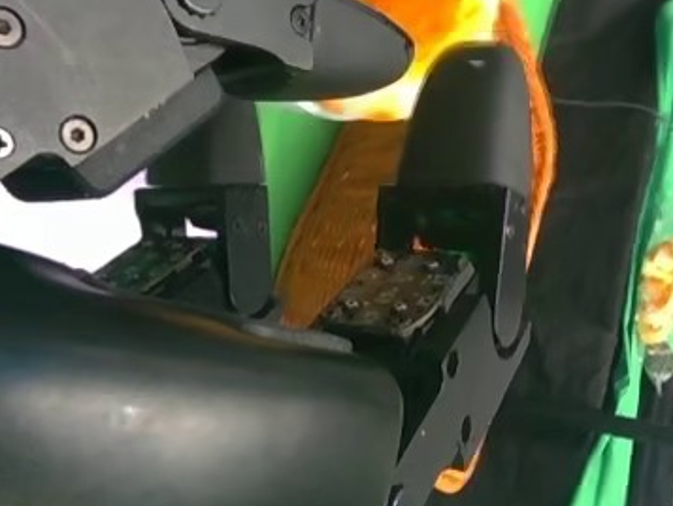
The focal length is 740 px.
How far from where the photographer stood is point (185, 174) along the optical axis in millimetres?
172

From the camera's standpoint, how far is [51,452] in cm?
6.9

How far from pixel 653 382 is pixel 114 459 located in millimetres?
1093

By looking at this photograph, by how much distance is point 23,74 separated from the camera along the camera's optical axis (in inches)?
3.57

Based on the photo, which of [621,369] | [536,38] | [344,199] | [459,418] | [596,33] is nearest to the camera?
[459,418]

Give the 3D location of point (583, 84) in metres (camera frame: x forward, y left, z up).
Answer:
(1.089, -0.381, 0.261)

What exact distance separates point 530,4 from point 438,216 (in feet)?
2.145

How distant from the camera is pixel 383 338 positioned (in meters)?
0.134

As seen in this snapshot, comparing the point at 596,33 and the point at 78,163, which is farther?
the point at 596,33

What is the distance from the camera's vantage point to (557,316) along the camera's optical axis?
92.9cm

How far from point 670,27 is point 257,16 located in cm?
113.3

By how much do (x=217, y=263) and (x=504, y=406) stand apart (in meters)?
0.777

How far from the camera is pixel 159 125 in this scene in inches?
4.13

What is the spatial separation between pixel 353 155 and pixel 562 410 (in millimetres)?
548

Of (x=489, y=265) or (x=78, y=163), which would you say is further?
(x=489, y=265)

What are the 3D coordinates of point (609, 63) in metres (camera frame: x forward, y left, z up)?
(1.086, -0.424, 0.294)

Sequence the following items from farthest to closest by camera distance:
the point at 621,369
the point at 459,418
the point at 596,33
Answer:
1. the point at 596,33
2. the point at 621,369
3. the point at 459,418

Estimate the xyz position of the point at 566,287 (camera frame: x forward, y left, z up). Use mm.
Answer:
(947, -304, -46)

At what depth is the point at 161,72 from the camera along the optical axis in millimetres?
104

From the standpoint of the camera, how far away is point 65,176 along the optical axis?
99 mm

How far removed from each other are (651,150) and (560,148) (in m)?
0.129

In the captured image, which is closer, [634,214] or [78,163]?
[78,163]

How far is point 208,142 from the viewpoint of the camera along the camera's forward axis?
0.170m
